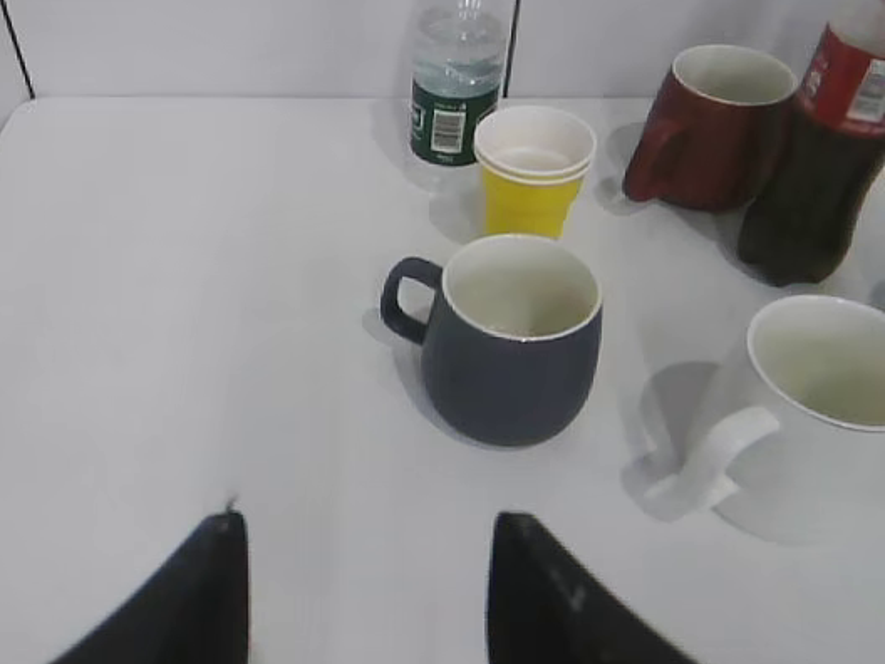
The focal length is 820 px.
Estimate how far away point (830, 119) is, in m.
0.44
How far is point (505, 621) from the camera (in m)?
0.11
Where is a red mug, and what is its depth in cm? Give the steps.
Pixel: (708, 153)
Endpoints: (685, 206), (748, 49)
Apparent span = √((748 − 685)² + (206 − 49)²) = 169 px
True span ≈ 10.9 cm
Depth = focal length × true span ÷ apparent span = 820 × 10.9 ÷ 169 = 52.9 cm
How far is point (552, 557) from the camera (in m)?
0.10
